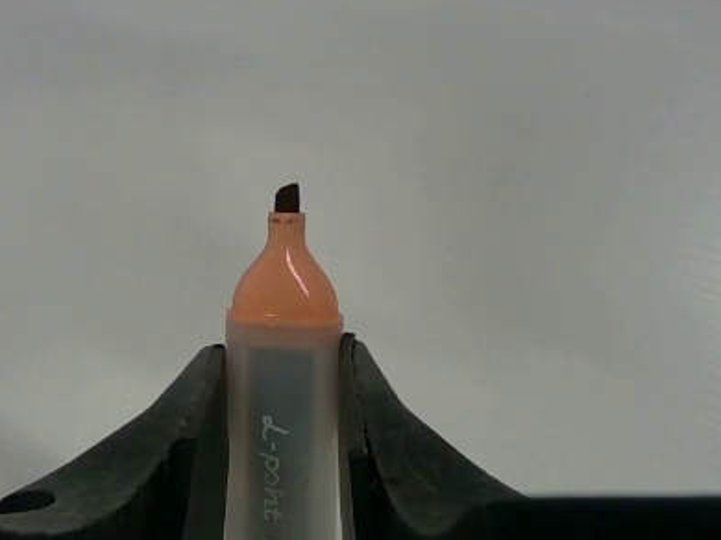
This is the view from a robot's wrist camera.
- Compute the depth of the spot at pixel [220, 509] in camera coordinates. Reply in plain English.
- Its depth is about 12.1 cm.
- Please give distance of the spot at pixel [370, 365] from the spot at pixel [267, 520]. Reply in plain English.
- Straight line: 3.8 cm.
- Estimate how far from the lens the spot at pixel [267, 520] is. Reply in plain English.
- 14.1 cm, roughly.
